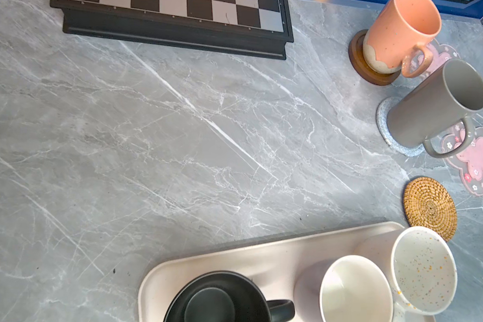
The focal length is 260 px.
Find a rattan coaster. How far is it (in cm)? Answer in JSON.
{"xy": [429, 204], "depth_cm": 44.3}
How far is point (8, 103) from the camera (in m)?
0.312
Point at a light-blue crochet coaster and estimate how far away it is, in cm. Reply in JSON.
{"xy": [390, 101], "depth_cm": 48.1}
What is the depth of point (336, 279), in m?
0.359
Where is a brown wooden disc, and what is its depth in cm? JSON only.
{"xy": [369, 75], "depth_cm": 47.6}
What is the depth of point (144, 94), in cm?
36.2
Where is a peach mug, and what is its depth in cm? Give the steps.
Pixel: (406, 27)
Endpoints: (377, 17), (432, 54)
Apparent size = √((432 - 377)² + (54 - 17)²) = 66 px
True size ≈ 10.4 cm
Depth = focal length · true size / apparent size = 260 · 10.4 / 66 = 41.0 cm
